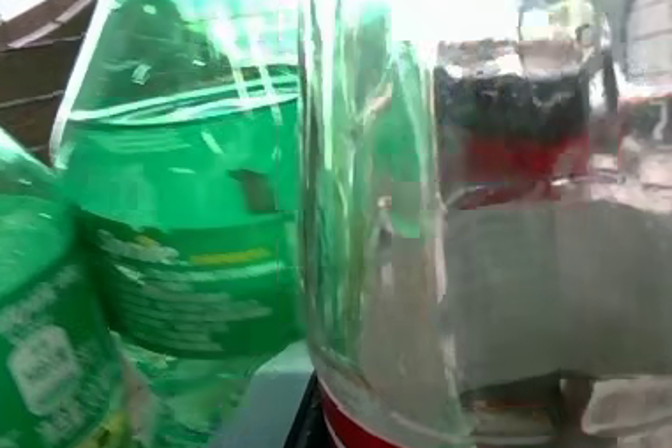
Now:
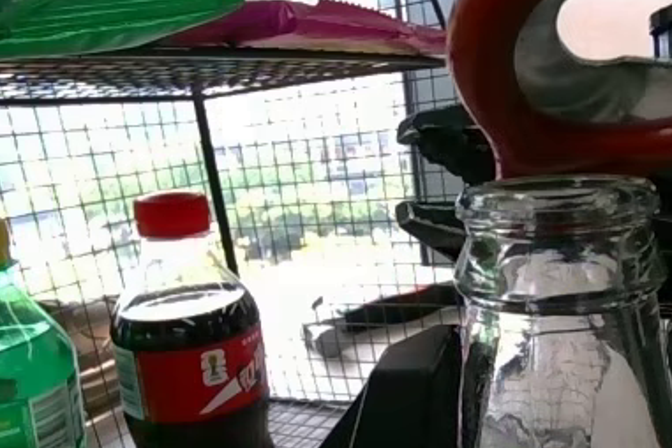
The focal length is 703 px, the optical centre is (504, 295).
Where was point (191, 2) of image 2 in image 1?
out of view
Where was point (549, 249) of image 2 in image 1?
out of view
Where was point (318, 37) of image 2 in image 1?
out of view
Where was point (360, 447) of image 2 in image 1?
on the gripper
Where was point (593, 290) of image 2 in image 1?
out of view
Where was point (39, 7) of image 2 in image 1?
out of view
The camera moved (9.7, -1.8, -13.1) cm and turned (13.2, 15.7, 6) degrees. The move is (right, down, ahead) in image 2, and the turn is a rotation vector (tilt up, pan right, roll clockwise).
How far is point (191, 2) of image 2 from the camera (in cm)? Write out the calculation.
Match in image 1: out of view, so can't triangulate
Depth ~ 18.0 cm
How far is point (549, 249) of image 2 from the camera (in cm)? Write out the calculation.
Match in image 1: out of view, so can't triangulate
Depth ~ 8.7 cm
